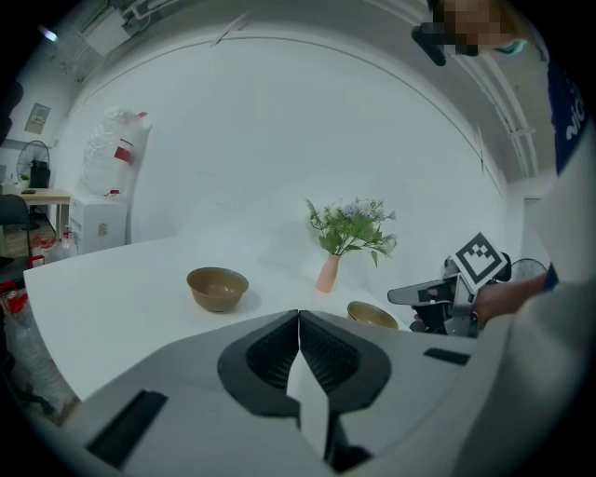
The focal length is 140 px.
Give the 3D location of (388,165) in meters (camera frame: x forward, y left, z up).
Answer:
(0.586, -0.461, 0.376)

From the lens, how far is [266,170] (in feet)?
1.813

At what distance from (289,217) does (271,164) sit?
0.796ft

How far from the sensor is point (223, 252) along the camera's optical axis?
21.23 inches

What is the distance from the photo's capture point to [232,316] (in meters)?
0.231

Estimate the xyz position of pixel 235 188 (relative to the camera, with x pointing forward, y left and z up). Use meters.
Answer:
(0.551, 0.265, 0.219)

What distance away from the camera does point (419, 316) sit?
0.590 ft

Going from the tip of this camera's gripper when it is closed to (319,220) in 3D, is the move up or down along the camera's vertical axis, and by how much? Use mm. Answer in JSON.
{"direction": "up", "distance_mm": 123}

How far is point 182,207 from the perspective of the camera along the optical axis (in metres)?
0.541

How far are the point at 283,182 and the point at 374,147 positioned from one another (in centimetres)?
49.2

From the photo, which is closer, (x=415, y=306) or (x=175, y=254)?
(x=415, y=306)

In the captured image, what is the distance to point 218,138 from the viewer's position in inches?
20.28

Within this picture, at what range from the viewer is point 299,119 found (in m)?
0.532

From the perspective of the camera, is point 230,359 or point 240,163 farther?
point 240,163

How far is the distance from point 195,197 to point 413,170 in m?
1.118

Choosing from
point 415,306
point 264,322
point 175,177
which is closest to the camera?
point 264,322

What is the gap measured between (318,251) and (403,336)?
55.3 centimetres

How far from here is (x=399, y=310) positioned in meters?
0.694

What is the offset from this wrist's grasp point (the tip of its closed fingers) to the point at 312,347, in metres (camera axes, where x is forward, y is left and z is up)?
(-0.026, -0.003, -0.023)

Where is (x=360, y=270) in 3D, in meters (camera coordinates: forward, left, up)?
(0.637, -0.308, -0.150)

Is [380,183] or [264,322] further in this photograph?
[380,183]

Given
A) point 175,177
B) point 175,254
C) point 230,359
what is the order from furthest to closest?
1. point 175,177
2. point 175,254
3. point 230,359

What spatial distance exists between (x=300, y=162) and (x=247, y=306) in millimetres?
566

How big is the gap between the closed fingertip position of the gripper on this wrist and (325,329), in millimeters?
35

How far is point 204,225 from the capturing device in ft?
1.837

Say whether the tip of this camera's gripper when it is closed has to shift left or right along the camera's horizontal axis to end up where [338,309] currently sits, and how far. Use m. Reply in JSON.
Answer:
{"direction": "right", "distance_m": 0.108}

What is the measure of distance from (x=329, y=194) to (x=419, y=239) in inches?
23.27
